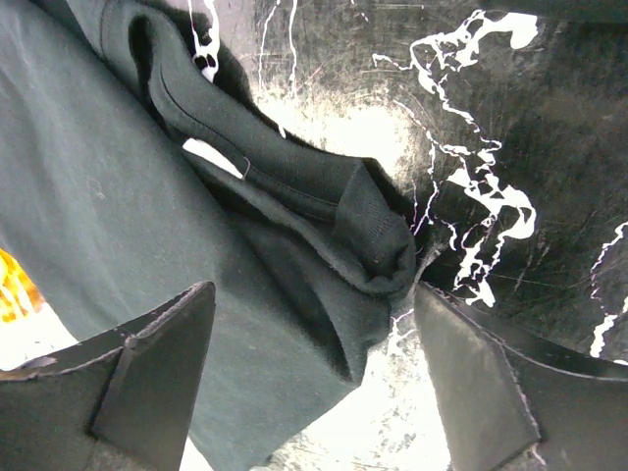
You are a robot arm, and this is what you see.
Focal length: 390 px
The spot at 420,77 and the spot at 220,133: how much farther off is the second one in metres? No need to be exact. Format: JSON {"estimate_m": 0.05}
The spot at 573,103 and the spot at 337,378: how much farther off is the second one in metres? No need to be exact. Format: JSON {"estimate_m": 0.05}
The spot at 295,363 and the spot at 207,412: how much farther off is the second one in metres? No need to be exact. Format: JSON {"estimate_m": 0.07}
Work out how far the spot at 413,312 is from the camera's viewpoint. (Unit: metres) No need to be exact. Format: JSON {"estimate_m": 0.16}
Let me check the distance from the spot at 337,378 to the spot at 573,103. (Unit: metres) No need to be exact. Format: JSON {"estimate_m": 0.12}
